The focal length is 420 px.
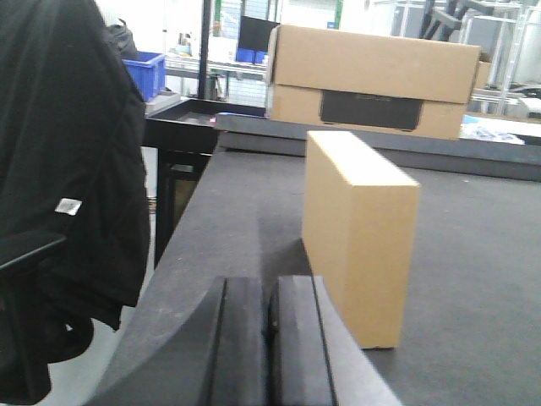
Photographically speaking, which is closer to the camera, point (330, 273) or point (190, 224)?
point (330, 273)

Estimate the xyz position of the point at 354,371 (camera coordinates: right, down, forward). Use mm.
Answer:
(16, 33, 74)

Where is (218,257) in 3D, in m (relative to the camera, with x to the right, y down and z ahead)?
(-0.052, 0.088, 0.499)

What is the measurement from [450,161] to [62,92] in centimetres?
87.2

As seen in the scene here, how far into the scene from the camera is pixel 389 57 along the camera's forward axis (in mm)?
955

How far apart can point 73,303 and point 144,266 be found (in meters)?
0.159

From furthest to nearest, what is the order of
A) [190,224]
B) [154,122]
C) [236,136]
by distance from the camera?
[154,122], [236,136], [190,224]

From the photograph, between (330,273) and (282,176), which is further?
(282,176)

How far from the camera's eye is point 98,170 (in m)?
0.834

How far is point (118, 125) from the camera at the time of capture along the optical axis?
0.858 metres

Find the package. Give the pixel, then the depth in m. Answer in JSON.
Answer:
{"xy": [359, 223], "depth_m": 0.327}

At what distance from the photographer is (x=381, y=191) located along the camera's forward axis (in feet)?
1.054

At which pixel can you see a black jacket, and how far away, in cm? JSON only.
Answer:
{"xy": [72, 161], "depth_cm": 82.0}

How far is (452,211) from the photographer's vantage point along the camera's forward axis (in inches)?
29.34

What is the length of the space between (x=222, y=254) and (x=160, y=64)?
57.42 inches

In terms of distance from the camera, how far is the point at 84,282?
2.779ft

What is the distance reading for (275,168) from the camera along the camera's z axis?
0.893m

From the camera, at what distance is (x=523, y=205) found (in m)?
0.823

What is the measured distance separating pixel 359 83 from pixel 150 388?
0.973 metres
